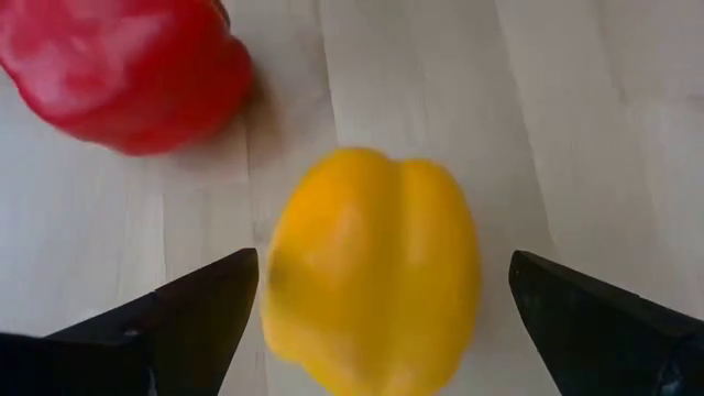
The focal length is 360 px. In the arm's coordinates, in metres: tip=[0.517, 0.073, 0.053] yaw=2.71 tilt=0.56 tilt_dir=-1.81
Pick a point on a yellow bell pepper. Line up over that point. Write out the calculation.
Yellow bell pepper: at (372, 296)
Where the gripper would land: (388, 263)
Offset right in the picture: about -0.005 m
Offset up in the picture: about -0.009 m
Picture right, in the arm's axes = (cos(yaw), sin(yaw)) = (cos(2.71), sin(2.71)) = (-0.908, 0.418)
Picture up, in the arm's axes = (-sin(yaw), cos(yaw)) = (-0.418, -0.908)
Move = offset right * picture right + offset up * picture up = -0.005 * (-0.908, 0.418) + (-0.009) * (-0.418, -0.908) = (0.008, 0.006) m
New position = tip + move = (0.517, 0.073) + (0.008, 0.006) = (0.525, 0.079) m
Length of the move = sqrt(0.008^2 + 0.006^2) = 0.010 m
Lined up before the move (within 0.02 m)? 0.010 < 0.02, so yes
